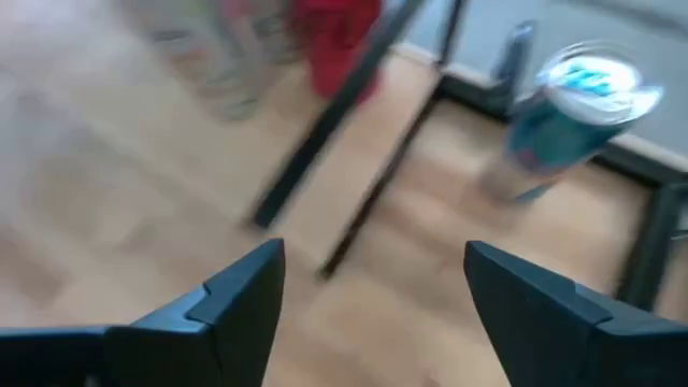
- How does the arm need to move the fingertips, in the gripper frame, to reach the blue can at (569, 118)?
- 107 millimeters right; 29 millimeters up; 93 millimeters forward.
